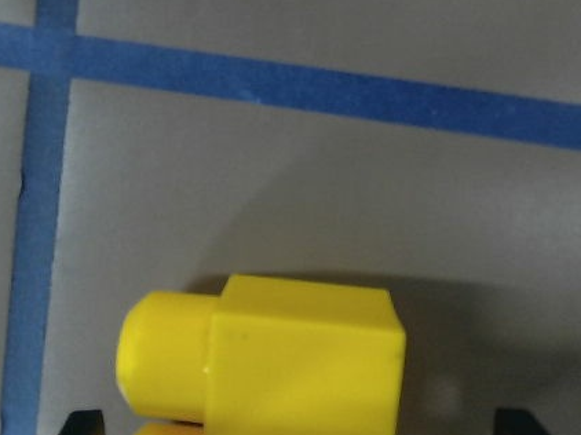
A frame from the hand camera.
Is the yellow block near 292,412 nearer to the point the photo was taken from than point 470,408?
yes
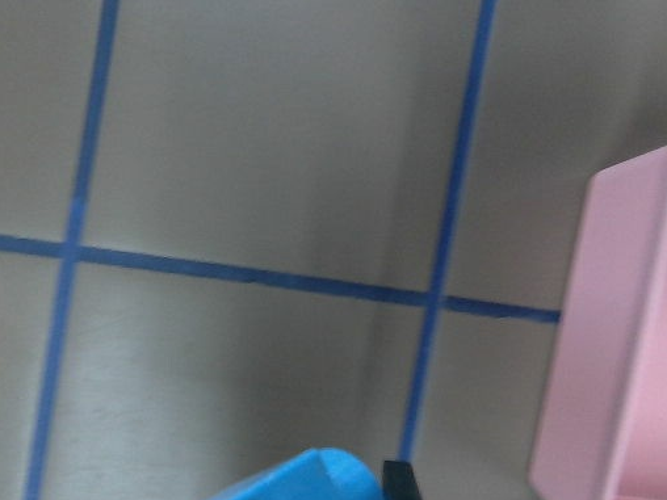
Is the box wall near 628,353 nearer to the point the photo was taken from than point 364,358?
yes
